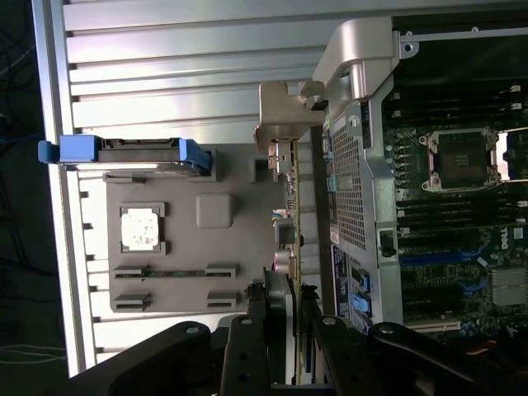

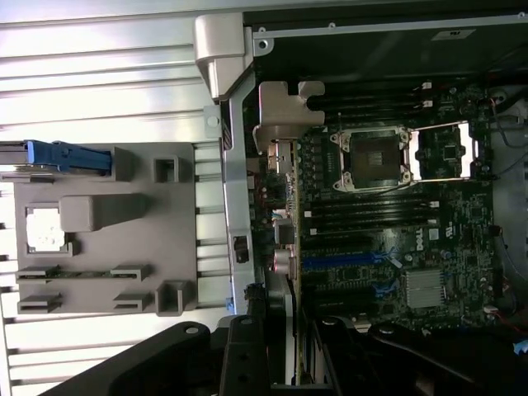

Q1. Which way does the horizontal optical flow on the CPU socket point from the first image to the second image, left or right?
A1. left

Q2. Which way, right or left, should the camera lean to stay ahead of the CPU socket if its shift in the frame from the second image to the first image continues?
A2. right

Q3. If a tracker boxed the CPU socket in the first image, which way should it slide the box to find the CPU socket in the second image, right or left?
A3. left

